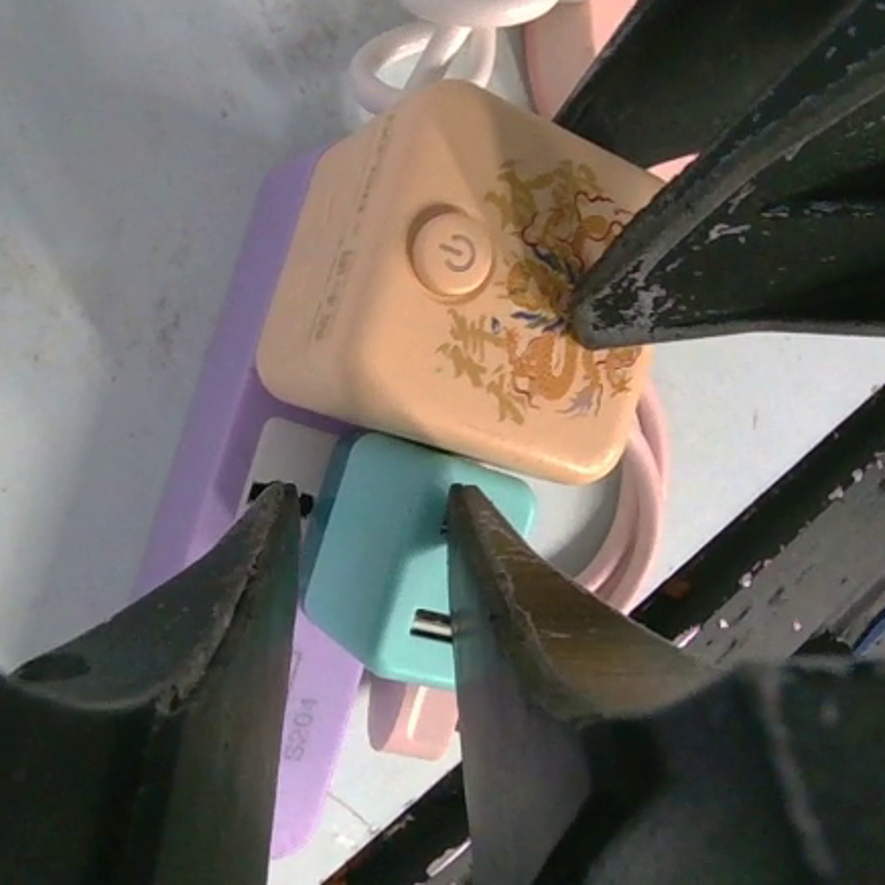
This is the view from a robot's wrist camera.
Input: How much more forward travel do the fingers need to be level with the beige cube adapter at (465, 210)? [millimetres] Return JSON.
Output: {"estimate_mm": 29}
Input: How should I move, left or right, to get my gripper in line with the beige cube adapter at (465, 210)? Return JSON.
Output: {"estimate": "right"}
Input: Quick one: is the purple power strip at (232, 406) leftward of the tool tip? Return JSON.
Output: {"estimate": true}
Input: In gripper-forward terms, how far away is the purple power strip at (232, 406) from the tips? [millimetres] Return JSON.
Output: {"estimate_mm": 36}
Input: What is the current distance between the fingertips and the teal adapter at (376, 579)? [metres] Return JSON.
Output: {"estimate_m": 0.015}
